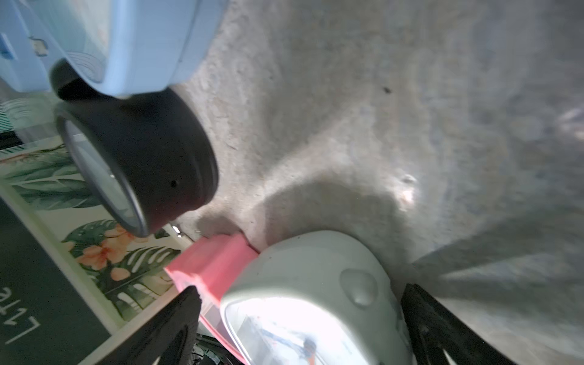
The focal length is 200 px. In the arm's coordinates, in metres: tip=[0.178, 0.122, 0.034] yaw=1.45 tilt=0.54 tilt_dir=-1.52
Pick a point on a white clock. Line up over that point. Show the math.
White clock: at (316, 284)
Spot straight below the gripper: (298, 297)
Error right in the picture ≈ 0.010 m
Error up in the picture ≈ 0.022 m
Picture right, in the arm's axes = (cos(yaw), sin(yaw)) = (cos(1.45), sin(1.45)) = (0.121, 0.993)
Picture up, in the arm's axes = (-sin(yaw), cos(yaw)) = (-0.993, 0.121)
Move = error right × picture right + error up × picture up = 0.010 × (0.121, 0.993) + 0.022 × (-0.993, 0.121) = (-0.021, 0.013) m
Target = tip + move = (0.178, 0.122) + (-0.021, 0.013) = (0.157, 0.135) m
Length of the move = √((-0.021)² + 0.013²) = 0.025 m
Already lined up (within 0.02 m)? 0.025 ≥ 0.02, so no
